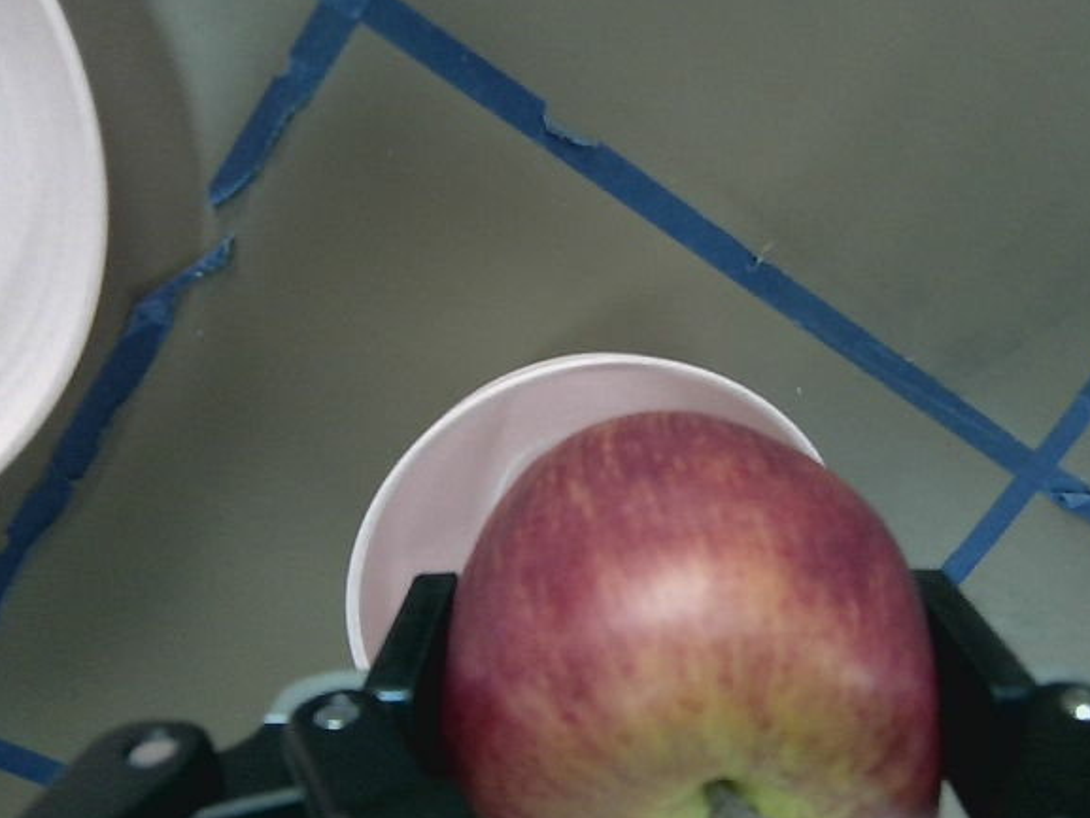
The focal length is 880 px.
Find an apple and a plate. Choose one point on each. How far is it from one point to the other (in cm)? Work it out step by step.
Apple: at (692, 652), depth ≈ 11.2 cm
Plate: at (50, 167), depth ≈ 19.8 cm
Offset across the image ≈ 16.1 cm
Depth offset = 19.8 - 11.2 = 8.6 cm
Total distance = √(offset across the image² + depth offset²) = √(16.1² + 8.6²) = 18.3 cm
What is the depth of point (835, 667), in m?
0.11
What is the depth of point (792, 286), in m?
0.25
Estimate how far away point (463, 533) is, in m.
0.23
